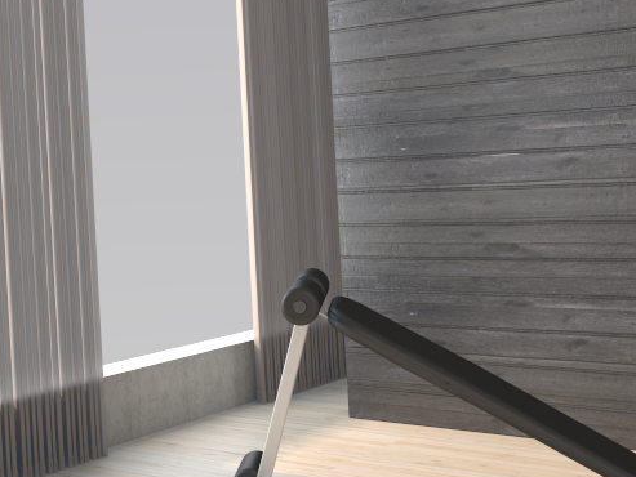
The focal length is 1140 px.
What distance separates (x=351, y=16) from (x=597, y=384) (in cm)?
163

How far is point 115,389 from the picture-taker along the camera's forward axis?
4.23m

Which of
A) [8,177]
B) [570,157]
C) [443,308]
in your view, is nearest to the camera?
[8,177]

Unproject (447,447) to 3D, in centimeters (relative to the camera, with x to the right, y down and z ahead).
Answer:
(44, 72, 404)

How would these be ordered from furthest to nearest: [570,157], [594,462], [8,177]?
[570,157] → [8,177] → [594,462]

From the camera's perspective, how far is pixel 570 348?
402 centimetres

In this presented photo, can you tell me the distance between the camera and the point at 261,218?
4845mm

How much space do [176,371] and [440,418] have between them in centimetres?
104

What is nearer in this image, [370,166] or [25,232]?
[25,232]

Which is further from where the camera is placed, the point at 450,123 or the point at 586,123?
the point at 450,123

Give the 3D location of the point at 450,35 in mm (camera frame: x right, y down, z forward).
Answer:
(480, -737, 4166)

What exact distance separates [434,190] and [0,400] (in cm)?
172

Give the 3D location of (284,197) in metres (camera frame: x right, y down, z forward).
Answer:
(-0.15, -0.18, 4.98)

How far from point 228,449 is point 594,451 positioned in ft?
6.25

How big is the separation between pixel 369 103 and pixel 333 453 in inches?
51.8

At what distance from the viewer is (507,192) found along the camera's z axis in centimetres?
410

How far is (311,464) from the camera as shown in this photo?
3.88 metres

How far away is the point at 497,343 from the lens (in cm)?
417

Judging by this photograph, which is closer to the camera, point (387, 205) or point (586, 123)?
point (586, 123)

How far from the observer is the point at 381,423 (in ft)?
14.6

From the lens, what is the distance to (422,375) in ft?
8.10

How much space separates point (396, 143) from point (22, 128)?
4.61ft

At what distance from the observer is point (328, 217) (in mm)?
5269
